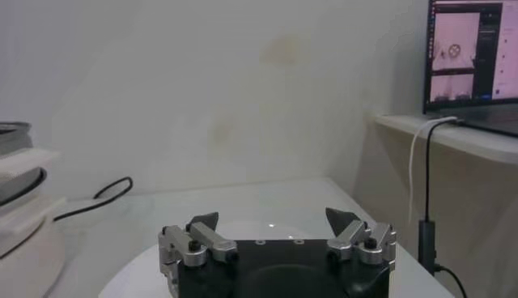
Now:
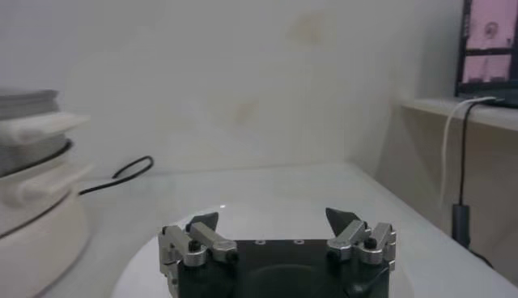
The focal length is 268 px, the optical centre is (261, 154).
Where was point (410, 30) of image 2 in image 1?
[381, 50]
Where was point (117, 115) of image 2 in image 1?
[97, 137]
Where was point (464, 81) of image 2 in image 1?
[431, 99]
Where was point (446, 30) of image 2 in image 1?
[414, 50]
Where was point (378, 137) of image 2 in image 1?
[354, 152]
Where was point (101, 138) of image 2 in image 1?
[81, 160]
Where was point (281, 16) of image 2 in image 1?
[256, 40]
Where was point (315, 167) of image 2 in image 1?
[293, 183]
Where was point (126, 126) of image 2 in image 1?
[106, 148]
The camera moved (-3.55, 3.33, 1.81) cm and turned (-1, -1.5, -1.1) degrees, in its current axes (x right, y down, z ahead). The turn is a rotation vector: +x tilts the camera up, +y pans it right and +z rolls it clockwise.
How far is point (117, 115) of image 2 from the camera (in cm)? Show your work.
In image 1: (97, 137)
Lens distortion: small
Without the rotation = (97, 137) rotated by (1, 1.5, 1.1) degrees = (107, 130)
Parallax in y = 130 - 115 = 15 px
Pixels from centre = 130 - 154 = -24 px
Depth = (focal length * move down - pixels from centre * move ahead) / parallax = (268 * 3.33 - (-24) * 1.81) / 15 = (892.44 - (-43.44)) / 15 = 935.88 / 15 = 62.4 cm
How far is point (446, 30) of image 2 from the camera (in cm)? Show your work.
In image 1: (414, 50)
Lens distortion: small
Without the rotation = (414, 50) rotated by (1, 1.5, 1.1) degrees = (427, 46)
Parallax in x = 427 - 446 = -19 px
Pixels from centre = 427 - 261 = 166 px
Depth = (focal length * move right - pixels from centre * move ahead) / parallax = (268 * (-3.55) - 166 * 1.81) / (-19) = (-951.4 - 300.46) / (-19) = -1251.86 / (-19) = 65.9 cm
